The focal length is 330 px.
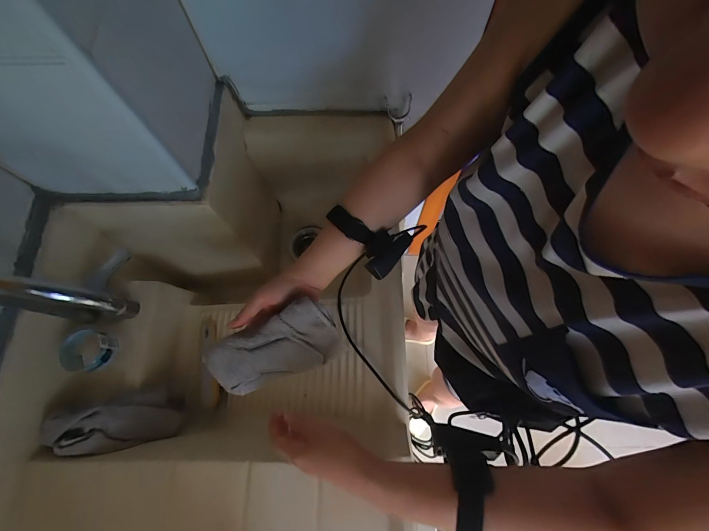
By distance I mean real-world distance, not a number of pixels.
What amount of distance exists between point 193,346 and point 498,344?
0.58 meters

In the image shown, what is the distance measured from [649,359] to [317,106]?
675mm

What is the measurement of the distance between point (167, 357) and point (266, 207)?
0.41 meters

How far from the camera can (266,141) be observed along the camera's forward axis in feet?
2.26

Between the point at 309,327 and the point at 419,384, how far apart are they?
3.280 ft

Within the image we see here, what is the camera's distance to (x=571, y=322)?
256 millimetres

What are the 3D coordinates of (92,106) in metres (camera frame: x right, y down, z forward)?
(-0.299, -0.181, 0.372)

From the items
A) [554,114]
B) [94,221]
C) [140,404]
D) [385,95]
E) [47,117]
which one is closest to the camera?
[554,114]

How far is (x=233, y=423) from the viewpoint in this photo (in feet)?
1.83

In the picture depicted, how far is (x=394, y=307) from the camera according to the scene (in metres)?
0.56

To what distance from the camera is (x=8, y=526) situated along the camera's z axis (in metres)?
0.44

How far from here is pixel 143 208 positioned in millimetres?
541

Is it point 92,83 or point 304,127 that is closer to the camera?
point 92,83

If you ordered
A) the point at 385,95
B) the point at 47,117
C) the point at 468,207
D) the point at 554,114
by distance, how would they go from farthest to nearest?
the point at 385,95
the point at 47,117
the point at 468,207
the point at 554,114

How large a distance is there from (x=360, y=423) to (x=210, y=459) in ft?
0.74

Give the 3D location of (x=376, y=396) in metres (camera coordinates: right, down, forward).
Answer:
(0.036, 0.214, 0.532)

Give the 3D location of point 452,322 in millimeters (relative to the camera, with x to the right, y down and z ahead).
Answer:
(142, 84, 475)

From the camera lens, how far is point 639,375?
0.728 ft

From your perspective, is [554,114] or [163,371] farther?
[163,371]

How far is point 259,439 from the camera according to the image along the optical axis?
49.8cm

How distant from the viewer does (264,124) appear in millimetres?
687

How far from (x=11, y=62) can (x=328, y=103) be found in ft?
1.56
